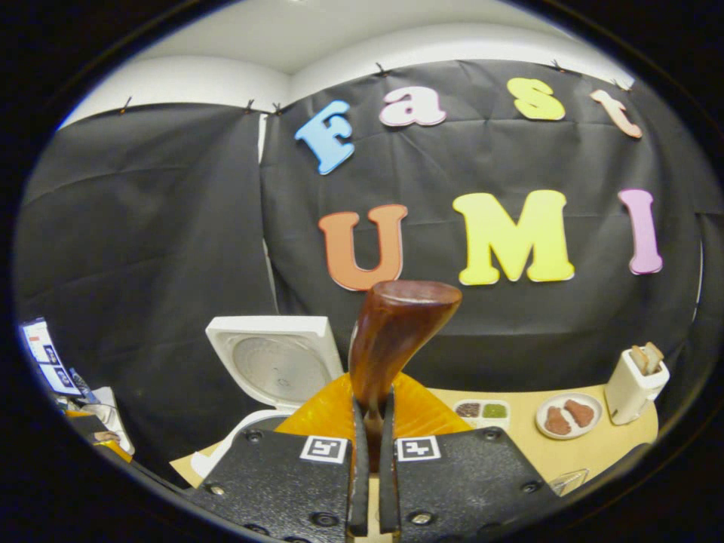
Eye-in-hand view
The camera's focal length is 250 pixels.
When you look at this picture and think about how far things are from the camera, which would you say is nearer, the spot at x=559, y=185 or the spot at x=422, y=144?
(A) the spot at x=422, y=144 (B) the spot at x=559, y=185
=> (B)
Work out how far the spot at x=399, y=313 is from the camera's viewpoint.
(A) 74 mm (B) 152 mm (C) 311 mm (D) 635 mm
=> (A)
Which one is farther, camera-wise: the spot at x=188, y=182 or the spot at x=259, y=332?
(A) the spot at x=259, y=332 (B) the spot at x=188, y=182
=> (B)
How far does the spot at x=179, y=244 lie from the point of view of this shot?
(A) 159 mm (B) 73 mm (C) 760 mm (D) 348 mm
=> (C)
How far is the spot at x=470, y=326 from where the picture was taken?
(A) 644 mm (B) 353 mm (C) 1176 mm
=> (A)
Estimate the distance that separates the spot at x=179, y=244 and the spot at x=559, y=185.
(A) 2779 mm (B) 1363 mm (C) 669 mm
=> (B)
